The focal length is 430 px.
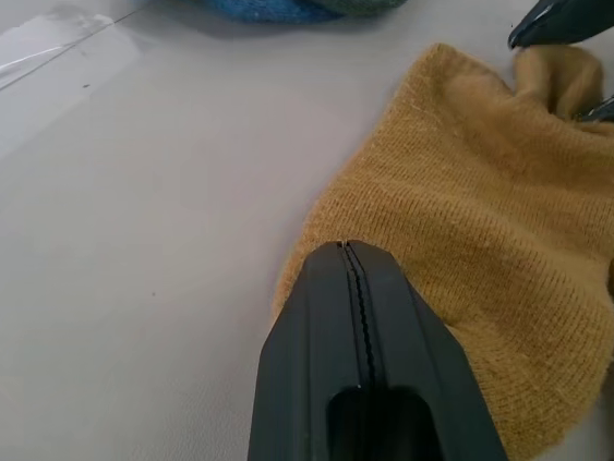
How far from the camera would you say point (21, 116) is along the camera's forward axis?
0.14 meters

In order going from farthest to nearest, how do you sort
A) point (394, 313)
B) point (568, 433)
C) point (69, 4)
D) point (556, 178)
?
point (69, 4), point (556, 178), point (568, 433), point (394, 313)

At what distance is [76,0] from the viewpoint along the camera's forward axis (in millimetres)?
193

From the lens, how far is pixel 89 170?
12.9 centimetres

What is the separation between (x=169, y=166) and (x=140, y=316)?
51mm

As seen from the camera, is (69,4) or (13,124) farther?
(69,4)

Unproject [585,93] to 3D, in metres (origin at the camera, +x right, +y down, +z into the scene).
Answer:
(0.094, -0.047, 0.145)

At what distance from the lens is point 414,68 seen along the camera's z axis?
0.16 m

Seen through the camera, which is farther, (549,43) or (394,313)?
(549,43)

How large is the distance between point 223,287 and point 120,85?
96mm

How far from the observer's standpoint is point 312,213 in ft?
0.39

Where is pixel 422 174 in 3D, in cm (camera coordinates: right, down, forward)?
(3.4, -1.6, 12.7)

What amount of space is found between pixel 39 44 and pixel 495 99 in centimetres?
17.5

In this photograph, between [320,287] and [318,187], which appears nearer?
[320,287]

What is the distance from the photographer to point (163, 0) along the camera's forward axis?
0.20m

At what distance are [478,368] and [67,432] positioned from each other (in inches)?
3.25

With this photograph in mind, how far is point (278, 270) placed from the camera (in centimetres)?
11.1

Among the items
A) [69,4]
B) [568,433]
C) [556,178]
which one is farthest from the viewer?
[69,4]

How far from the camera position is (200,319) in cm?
10.1

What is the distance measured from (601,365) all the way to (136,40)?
0.19m

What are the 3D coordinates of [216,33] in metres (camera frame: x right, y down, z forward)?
(-0.039, -0.085, 0.183)

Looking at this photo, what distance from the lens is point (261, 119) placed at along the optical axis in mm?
150
